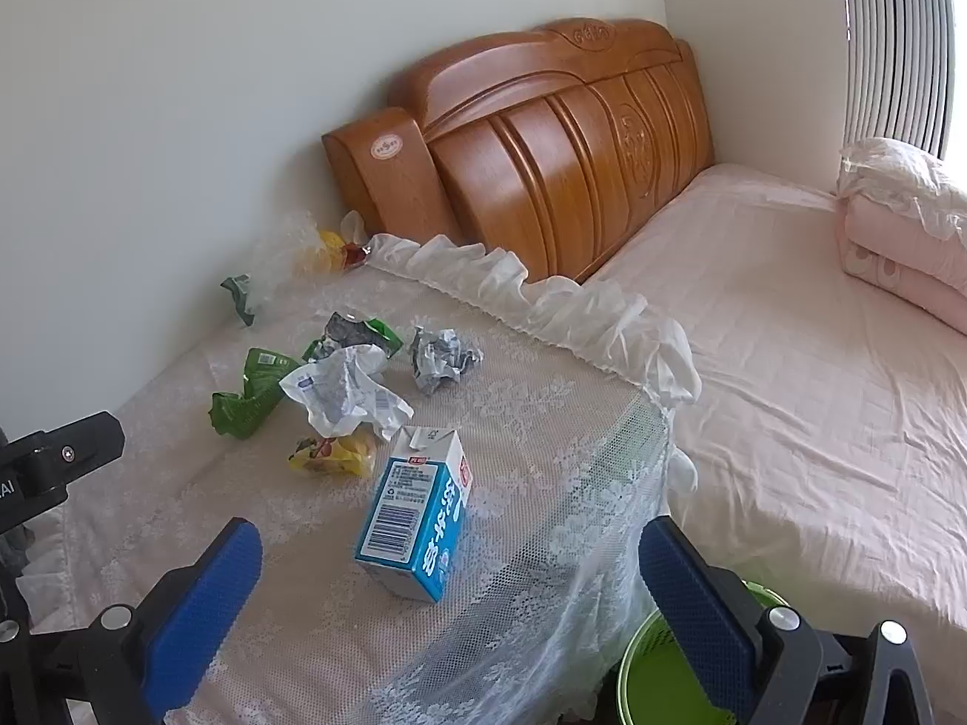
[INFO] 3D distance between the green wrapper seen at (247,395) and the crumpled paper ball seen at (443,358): 22 cm.
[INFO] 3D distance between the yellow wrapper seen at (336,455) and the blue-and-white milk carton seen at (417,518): 13 cm.
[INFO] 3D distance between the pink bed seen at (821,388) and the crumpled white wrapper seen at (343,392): 86 cm.
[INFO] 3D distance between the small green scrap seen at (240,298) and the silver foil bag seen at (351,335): 29 cm.
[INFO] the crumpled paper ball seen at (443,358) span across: 7 cm.
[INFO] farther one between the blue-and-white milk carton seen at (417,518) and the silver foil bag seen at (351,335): The silver foil bag.
